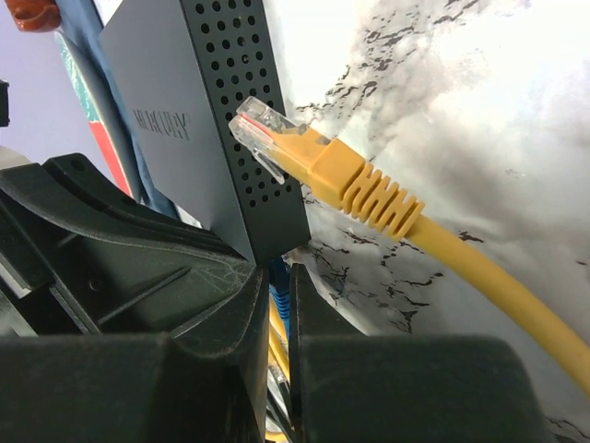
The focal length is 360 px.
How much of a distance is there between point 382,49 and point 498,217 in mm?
43

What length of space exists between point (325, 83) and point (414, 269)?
0.06 meters

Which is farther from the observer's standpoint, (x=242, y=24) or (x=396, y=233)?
(x=242, y=24)

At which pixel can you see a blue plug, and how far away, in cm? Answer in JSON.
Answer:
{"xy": [284, 278], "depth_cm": 12.3}

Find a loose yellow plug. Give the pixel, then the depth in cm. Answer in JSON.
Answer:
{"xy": [287, 149], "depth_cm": 6.9}

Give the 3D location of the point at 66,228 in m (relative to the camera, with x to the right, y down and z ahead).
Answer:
(-0.098, 0.002, 0.152)

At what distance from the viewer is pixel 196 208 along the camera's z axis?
175 millimetres

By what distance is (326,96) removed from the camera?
0.332 feet

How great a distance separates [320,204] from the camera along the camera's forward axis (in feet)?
0.42

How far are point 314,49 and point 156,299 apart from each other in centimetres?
12.9

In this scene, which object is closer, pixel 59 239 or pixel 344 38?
pixel 344 38

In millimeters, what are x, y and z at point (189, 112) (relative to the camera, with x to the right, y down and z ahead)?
(-38, -39, 127)

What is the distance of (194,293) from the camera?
0.538ft

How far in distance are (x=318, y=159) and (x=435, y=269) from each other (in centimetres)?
4.7

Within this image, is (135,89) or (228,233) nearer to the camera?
(228,233)

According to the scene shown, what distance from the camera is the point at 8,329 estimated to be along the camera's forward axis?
169mm

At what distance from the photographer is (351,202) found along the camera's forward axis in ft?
0.23

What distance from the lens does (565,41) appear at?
0.170ft

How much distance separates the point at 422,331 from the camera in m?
0.11
